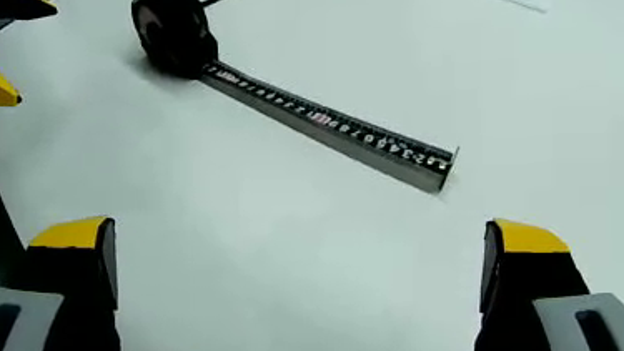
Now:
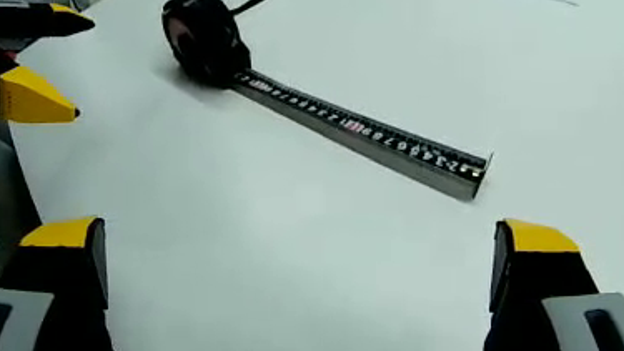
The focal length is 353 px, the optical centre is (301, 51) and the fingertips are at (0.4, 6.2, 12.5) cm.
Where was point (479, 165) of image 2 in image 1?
[446, 158]
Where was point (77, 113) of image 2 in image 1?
[19, 99]
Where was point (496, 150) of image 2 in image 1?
[462, 145]
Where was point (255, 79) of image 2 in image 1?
[222, 70]
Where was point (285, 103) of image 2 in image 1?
[252, 95]
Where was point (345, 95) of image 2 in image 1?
[311, 89]
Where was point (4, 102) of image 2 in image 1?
out of view
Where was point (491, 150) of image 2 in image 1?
[457, 145]
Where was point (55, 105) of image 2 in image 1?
out of view
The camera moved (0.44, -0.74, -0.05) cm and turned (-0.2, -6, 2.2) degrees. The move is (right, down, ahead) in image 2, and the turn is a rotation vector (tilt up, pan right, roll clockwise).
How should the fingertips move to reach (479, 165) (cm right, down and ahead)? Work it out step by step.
In image 1: (446, 158)
Lens distortion: too large to triangulate
Depth ≈ 20.2 cm
Right of the camera ≈ 11.7 cm
Down from the camera ≈ 7.5 cm
Offset = (right, down, depth) − fingertips = (11.7, 7.5, 20.2) − (0.4, 6.2, 12.5) = (11.3, 1.3, 7.7) cm
Would the fingertips close on that exact spot? no
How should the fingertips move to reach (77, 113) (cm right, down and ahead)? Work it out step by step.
In image 1: (19, 99)
Lens distortion: too large to triangulate
Depth ≈ 15.9 cm
Right of the camera ≈ -12.0 cm
Down from the camera ≈ 3.3 cm
Offset = (right, down, depth) − fingertips = (-12.0, 3.3, 15.9) − (0.4, 6.2, 12.5) = (-12.4, -2.9, 3.4) cm
Would the fingertips close on that exact spot? no
